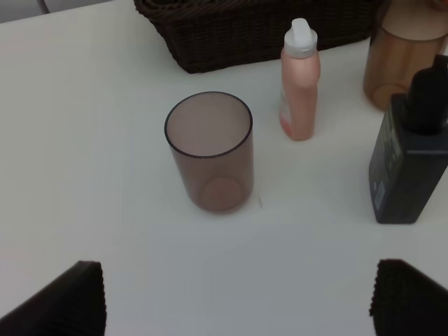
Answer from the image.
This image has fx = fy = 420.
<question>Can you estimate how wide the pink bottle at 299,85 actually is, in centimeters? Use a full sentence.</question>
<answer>The span of the pink bottle at 299,85 from edge to edge is 3.3cm.</answer>
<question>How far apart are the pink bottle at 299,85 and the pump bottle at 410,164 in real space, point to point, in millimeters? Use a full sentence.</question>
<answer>Between the pink bottle at 299,85 and the pump bottle at 410,164, the distance is 124mm.</answer>
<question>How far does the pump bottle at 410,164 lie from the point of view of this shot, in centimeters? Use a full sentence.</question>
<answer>The depth of the pump bottle at 410,164 is 31.0cm.</answer>
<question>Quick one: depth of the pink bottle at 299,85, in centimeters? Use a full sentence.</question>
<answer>The range from the camera to the pink bottle at 299,85 is 38.5cm.</answer>
